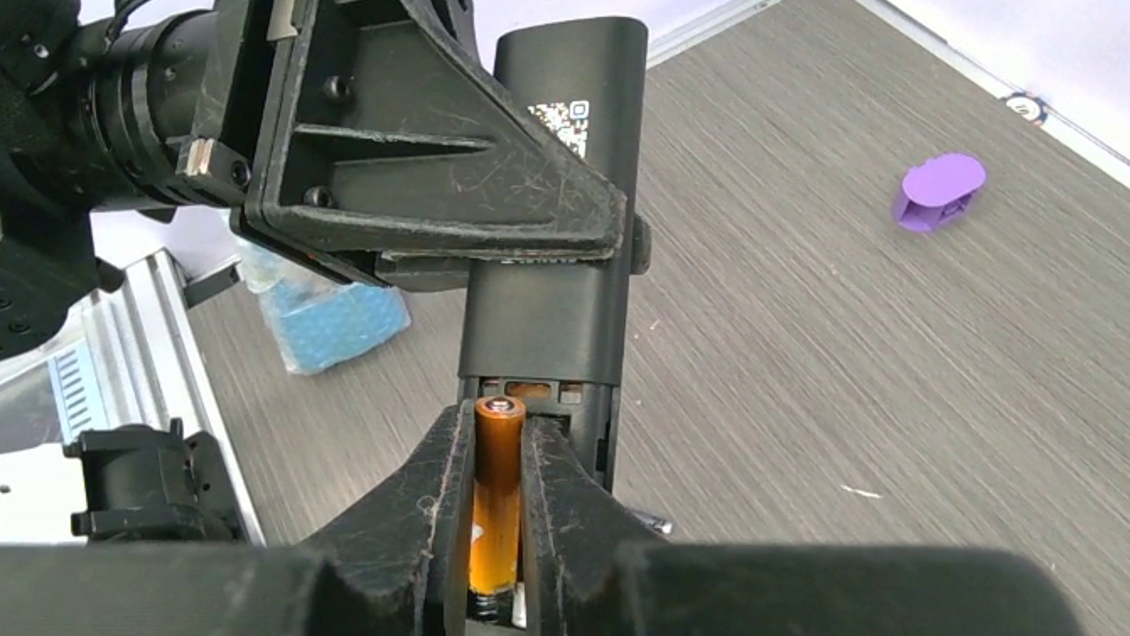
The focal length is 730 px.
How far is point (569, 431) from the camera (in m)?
0.160
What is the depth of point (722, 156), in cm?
64.1
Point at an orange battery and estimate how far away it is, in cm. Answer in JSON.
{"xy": [500, 412], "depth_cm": 14.3}
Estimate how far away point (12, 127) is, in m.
0.208
